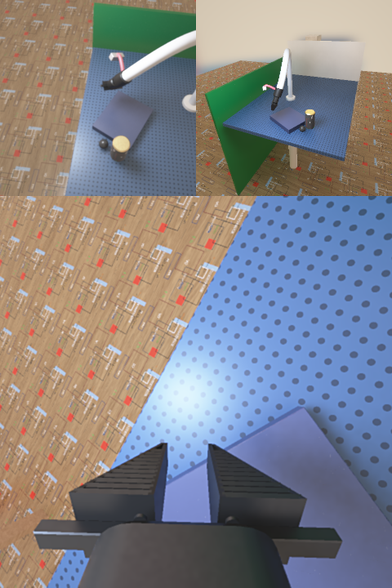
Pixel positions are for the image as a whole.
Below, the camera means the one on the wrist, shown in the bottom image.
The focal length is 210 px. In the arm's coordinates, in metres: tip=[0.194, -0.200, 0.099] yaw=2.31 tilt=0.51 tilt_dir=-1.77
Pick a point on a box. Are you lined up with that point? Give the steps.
Box: pixel (326, 505)
Where the gripper would land: (221, 428)
Gap right in the image ≈ 0.103 m
Gap up in the image ≈ -0.058 m
Image right, in the arm's axes = (cos(yaw), sin(yaw)) = (cos(2.31), sin(2.31)) = (-0.674, 0.739)
Image up, in the arm's axes = (-sin(yaw), cos(yaw)) = (-0.739, -0.674)
Move = gap right · image right + gap up · image up = 0.103 · (-0.674, 0.739) + (-0.058) · (-0.739, -0.674) = (-0.027, 0.115) m
Target = tip + move = (0.194, -0.200) + (-0.027, 0.115) = (0.167, -0.085) m
Length of the move = √((-0.027)² + 0.115²) = 0.118 m
Lined up (within 0.02 m)? 0.118 ≥ 0.02, so no
